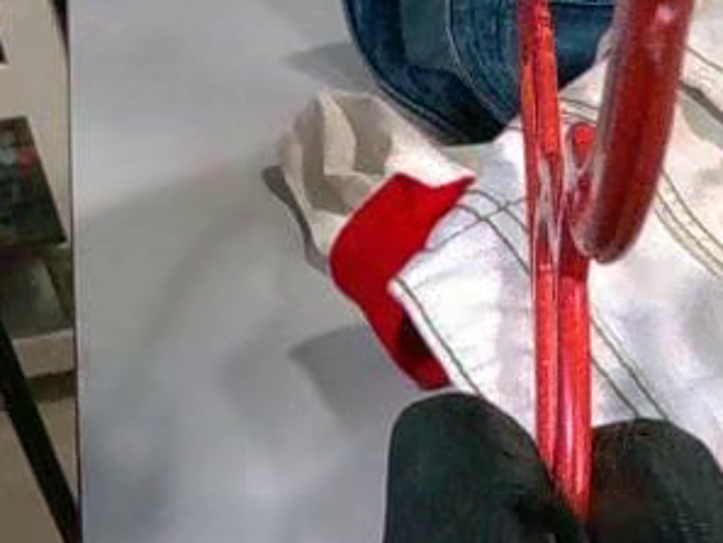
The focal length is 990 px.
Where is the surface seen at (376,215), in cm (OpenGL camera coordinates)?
(0.4, 1.6, -30.0)

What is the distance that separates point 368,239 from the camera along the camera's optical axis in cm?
29.5

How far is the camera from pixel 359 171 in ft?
1.24

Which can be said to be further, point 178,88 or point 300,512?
point 178,88

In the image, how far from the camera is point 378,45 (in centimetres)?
51.8

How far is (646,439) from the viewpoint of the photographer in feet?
0.26

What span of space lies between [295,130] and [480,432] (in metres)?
0.35

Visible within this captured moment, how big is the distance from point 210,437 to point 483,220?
0.10 metres

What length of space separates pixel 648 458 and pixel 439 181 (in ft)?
0.76

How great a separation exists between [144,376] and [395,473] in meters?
0.24

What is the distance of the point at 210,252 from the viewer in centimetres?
37.1

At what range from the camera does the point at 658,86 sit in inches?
2.36

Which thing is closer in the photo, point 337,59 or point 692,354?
point 692,354

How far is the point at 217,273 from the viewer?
359 mm

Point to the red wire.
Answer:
[553, 281]

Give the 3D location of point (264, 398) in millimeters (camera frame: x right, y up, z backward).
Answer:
(-29, -39, -302)

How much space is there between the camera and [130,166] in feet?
1.41
